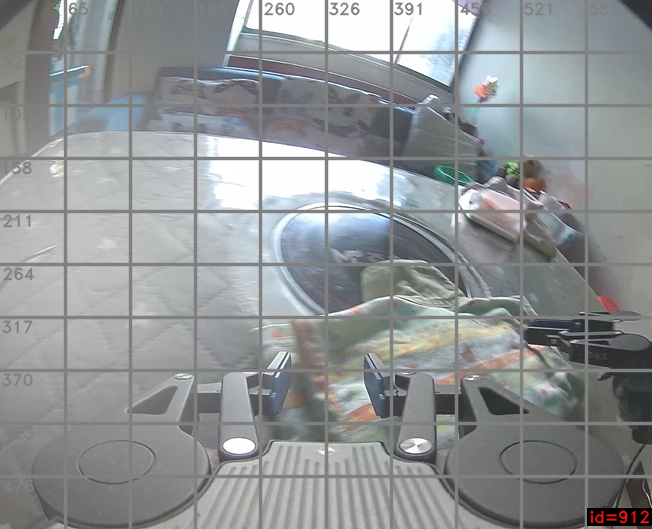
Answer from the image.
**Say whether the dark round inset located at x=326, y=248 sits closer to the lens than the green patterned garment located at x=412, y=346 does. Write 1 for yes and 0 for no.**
0

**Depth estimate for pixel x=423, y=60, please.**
About 2.247 m

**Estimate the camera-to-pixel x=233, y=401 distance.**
About 0.082 m

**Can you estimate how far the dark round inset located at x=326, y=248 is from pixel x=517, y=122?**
About 2.439 m

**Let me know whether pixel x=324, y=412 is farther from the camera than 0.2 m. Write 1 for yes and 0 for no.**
0

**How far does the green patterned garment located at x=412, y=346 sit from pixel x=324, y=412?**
About 0.089 m

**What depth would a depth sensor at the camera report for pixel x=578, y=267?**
About 1.413 m

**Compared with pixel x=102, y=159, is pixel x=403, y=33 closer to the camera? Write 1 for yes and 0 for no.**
0

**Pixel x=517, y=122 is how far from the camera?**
About 1.795 m

